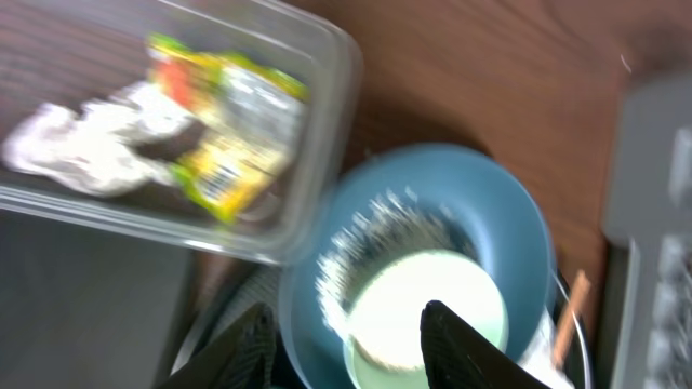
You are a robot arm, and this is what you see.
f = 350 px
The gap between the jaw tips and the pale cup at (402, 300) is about 17 cm.
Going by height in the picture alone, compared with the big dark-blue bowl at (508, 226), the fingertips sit lower.
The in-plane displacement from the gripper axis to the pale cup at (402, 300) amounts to 4 cm to the right and 11 cm down.
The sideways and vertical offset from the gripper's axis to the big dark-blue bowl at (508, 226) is 13 cm to the right and 7 cm down.
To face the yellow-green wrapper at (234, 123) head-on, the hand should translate 7 cm to the left and 1 cm up.
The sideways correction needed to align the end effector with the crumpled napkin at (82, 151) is 17 cm to the left.
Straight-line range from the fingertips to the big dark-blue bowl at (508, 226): 22 cm.
